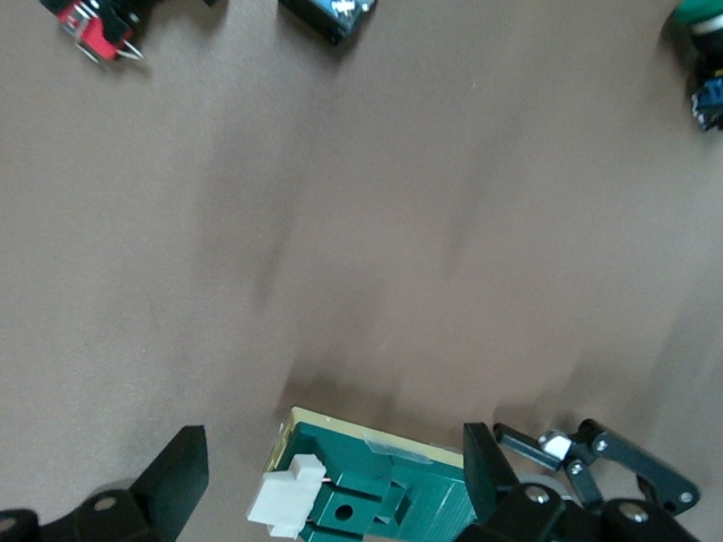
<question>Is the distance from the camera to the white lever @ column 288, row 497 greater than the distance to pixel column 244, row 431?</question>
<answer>No</answer>
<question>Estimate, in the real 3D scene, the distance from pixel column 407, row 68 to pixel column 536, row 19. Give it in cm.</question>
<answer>7.5 centimetres</answer>
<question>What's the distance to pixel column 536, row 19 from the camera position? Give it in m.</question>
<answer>0.223 metres</answer>
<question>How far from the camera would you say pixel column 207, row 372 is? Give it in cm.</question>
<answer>21.9 centimetres</answer>
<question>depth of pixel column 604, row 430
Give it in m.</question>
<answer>0.244 metres</answer>
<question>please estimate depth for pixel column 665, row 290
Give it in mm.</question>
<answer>286 millimetres</answer>
